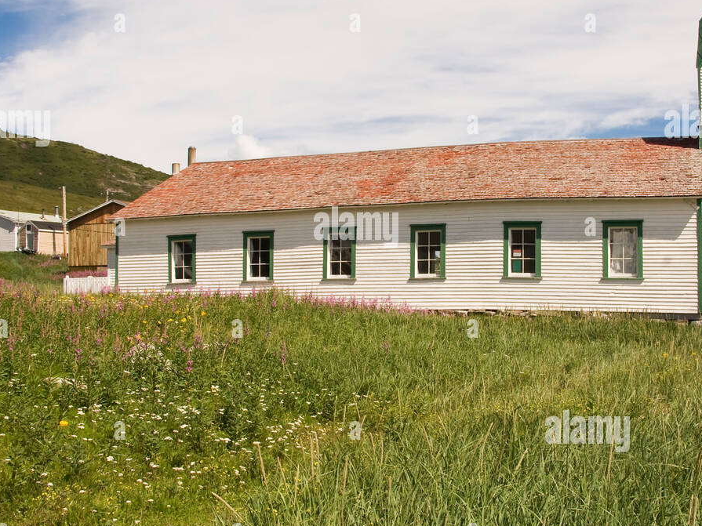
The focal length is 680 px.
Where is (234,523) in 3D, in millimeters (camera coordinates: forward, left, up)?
(4483, 772, -1721)

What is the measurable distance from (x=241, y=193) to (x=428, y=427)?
19584mm

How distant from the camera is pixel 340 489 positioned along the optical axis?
4.64 m

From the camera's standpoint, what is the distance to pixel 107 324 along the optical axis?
12039 mm

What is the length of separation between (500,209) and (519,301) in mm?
2991

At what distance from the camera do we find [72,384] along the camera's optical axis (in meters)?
8.06

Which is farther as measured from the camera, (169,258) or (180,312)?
(169,258)

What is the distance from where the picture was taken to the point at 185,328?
41.2ft

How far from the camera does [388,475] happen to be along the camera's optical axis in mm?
4948

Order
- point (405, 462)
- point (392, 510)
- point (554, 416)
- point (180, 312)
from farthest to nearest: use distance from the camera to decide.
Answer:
point (180, 312) > point (554, 416) > point (405, 462) > point (392, 510)

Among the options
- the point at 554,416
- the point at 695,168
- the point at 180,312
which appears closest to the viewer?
the point at 554,416

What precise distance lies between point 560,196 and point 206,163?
49.6 ft

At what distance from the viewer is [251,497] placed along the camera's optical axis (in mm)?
4901

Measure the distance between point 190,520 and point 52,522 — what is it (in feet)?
3.47

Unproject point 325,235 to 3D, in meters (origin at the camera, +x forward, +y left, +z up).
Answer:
(23.45, 0.87, 0.95)

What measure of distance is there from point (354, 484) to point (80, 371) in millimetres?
5218

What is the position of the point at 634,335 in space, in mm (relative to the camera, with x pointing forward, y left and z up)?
(15565, -6540, -1681)

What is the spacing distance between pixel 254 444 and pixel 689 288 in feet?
55.8

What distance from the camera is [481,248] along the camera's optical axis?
71.5 ft

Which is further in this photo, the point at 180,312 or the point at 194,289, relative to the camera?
the point at 194,289

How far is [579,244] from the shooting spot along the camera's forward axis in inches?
818

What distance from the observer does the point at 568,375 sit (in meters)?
10.4

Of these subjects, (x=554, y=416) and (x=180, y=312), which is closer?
(x=554, y=416)
